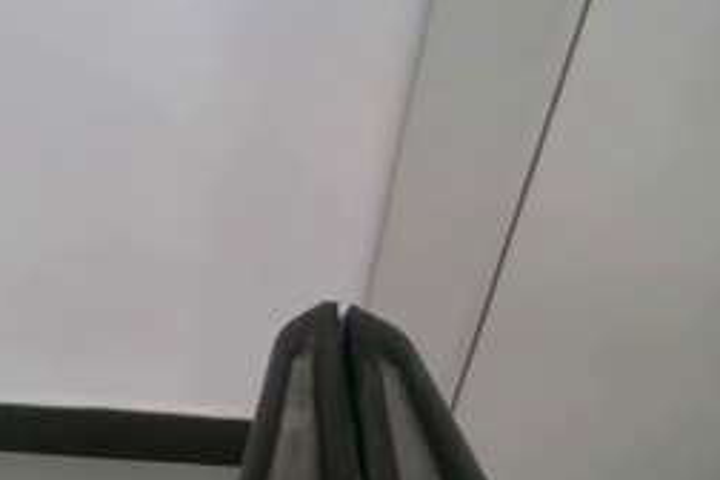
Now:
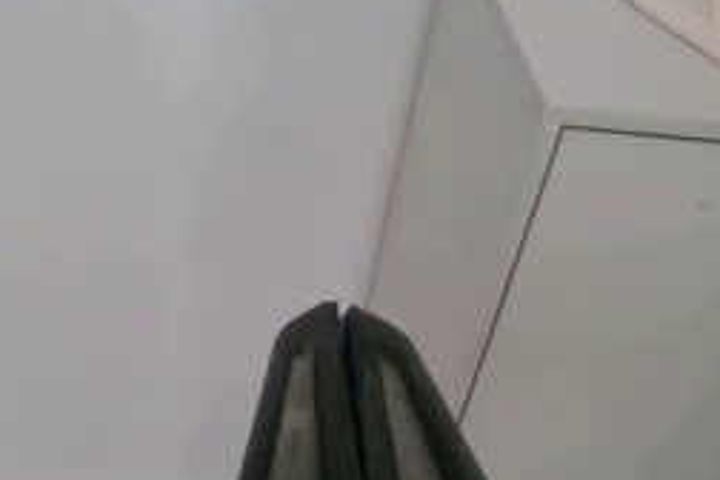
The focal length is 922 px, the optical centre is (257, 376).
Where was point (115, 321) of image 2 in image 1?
[119, 160]
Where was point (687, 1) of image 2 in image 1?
out of view
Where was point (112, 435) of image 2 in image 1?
[116, 306]
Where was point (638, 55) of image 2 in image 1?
out of view
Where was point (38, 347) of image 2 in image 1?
[33, 193]
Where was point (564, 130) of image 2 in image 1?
out of view
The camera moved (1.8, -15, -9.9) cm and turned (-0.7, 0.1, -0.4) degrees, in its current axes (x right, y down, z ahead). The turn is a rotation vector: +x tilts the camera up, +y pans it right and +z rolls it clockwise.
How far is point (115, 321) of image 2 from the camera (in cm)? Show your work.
Same point in image 1: (119, 160)
Lens distortion: small
Without the rotation = (119, 160) rotated by (0.7, -0.1, 0.4) degrees = (119, 147)
Parallax in y = 147 - 321 = -174 px
Pixels from centre = 147 - 376 = -229 px
Depth = (focal length × move down - pixels from centre × move ahead) / parallax = (922 × (-15) - (-229) × (-9.9)) / (-174) = (-13830 - 2267.1) / (-174) = -16097.1 / (-174) = 92.5 cm
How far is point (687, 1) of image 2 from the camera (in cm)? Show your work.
Same point in image 1: out of view, so can't triangulate
Estimated depth ≈ 52.5 cm
